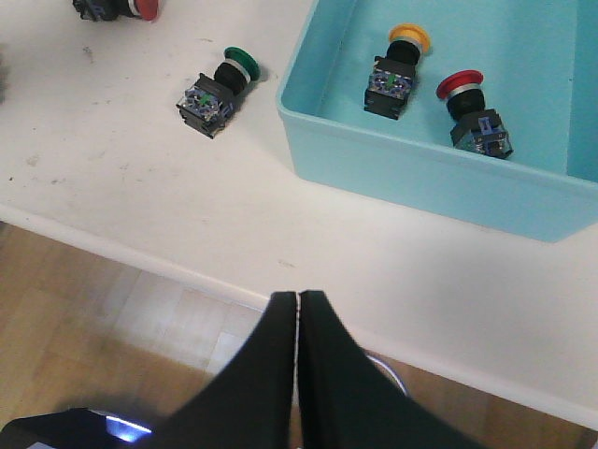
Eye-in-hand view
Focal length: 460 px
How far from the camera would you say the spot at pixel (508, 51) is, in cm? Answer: 43.4
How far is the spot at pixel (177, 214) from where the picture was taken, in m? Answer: 0.381
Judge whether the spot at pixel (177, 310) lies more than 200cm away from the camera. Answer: No
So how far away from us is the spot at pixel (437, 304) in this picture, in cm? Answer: 34.8
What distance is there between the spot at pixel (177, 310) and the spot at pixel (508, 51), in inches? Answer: 35.9
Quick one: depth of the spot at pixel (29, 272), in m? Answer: 1.161
